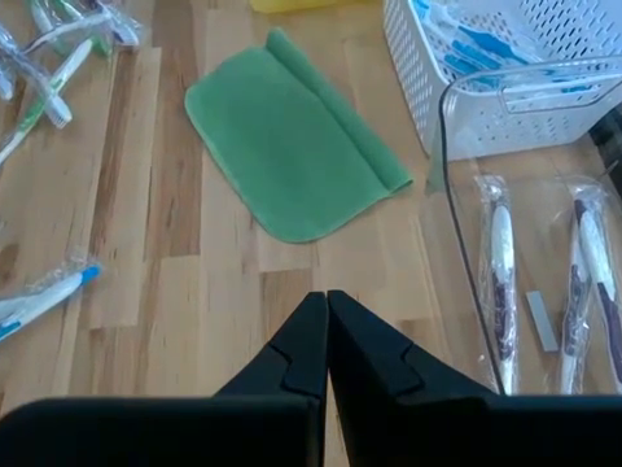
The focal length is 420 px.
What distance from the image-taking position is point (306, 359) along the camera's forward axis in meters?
0.067

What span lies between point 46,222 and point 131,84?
0.493ft

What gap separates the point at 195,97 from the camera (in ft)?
1.216

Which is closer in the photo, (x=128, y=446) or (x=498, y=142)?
(x=128, y=446)

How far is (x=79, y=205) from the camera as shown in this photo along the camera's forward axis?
1.080ft

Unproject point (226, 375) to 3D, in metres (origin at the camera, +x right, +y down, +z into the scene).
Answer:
(-0.056, 0.093, 0.271)

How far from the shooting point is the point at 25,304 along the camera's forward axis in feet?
0.942

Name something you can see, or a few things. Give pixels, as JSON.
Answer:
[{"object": "white basket", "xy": [517, 65]}]

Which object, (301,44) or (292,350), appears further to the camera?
(301,44)

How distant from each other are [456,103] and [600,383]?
190mm

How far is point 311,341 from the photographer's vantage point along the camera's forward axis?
0.245 ft

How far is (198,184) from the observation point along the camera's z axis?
0.335m

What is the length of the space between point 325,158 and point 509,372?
194 mm

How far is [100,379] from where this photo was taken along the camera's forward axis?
27.1 cm

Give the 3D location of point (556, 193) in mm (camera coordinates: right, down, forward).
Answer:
(184, -30, 321)

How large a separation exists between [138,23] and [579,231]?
1.431ft

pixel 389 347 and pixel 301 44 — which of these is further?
pixel 301 44

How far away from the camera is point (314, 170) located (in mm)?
330
